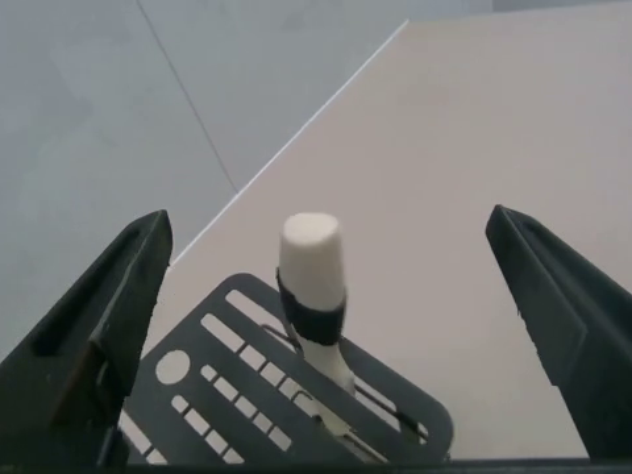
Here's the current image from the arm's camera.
Report the depth value at pixel (552, 94). Answer: approximately 58.0 centimetres
What's the distance between pixel (552, 94) and pixel (249, 26)? Answer: approximately 43.3 centimetres
Camera-wise, pixel (611, 225) or pixel (181, 167), which is closer? Answer: pixel (611, 225)
what depth is pixel (391, 436) at Answer: approximately 16.3 centimetres
Pixel (391, 436) to pixel (543, 406), how far? Answer: approximately 25.5 centimetres
Which of these is closer to the viewer: pixel (543, 406) or pixel (108, 152)? Answer: pixel (543, 406)
